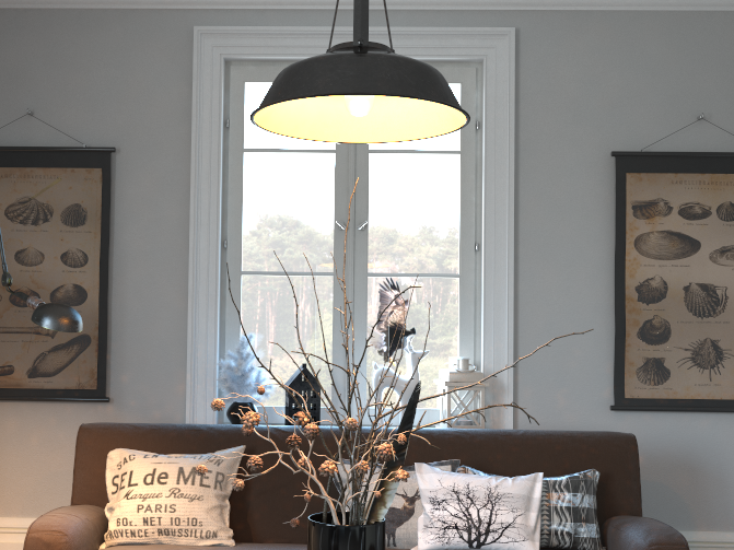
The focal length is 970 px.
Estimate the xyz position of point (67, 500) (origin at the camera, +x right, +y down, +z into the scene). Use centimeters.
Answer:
(-133, 100, 423)

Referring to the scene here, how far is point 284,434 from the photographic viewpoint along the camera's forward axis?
12.1 feet

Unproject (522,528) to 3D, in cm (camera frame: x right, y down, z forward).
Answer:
(53, 86, 331)

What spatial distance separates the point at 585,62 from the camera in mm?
4397

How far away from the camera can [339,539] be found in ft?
6.90

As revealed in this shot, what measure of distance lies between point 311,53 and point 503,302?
141cm

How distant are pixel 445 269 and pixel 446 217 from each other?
0.78 feet

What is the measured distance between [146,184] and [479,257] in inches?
60.5

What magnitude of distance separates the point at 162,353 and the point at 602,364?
1.94m

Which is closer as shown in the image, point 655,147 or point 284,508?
point 284,508

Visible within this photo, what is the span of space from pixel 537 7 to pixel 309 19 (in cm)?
102

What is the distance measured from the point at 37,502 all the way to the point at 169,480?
1.13 m

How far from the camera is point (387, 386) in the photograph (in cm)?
411

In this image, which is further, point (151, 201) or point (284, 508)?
point (151, 201)

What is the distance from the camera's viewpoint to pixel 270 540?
11.7 ft

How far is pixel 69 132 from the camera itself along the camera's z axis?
434 cm

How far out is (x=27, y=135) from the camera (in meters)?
4.34

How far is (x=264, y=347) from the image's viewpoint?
4.33m

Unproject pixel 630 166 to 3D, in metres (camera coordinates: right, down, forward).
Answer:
(1.15, -0.47, 4.32)

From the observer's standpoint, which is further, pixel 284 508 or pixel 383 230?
pixel 383 230

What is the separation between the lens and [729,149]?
14.4ft
